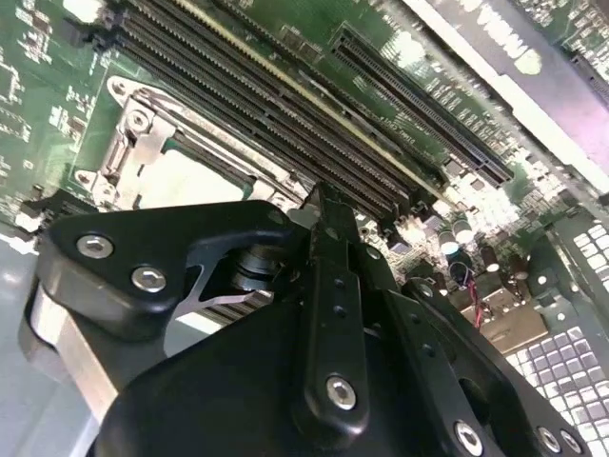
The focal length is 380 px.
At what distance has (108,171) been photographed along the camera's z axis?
0.173m

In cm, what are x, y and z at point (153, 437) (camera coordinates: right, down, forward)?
(-2.0, 2.8, 5.0)

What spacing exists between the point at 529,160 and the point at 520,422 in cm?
11.4

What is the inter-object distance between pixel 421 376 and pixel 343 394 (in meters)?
0.019

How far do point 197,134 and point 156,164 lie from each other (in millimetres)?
24

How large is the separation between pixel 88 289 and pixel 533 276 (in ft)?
0.635

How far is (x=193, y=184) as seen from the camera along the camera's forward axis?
170mm

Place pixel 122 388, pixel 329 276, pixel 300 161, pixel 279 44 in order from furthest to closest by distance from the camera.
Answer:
pixel 300 161, pixel 279 44, pixel 329 276, pixel 122 388

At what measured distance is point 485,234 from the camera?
183mm

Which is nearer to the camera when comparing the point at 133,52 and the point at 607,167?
the point at 607,167

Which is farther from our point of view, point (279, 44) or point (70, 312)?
point (279, 44)

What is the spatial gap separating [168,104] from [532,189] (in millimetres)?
159

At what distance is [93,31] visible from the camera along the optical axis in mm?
125

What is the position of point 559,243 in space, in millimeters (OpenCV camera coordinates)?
(116, 7, 169)

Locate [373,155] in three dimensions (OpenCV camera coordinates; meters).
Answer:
(0.029, -0.030, 0.158)

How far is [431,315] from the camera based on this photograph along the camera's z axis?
4.26 inches

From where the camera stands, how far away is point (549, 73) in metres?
0.070

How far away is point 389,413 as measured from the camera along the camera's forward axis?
7.0 centimetres

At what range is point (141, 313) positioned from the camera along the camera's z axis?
0.215 ft

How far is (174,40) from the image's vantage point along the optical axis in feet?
0.441

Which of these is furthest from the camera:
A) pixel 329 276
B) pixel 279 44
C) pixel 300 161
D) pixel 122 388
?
pixel 300 161

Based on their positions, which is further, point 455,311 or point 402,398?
point 455,311

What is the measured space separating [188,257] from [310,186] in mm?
99
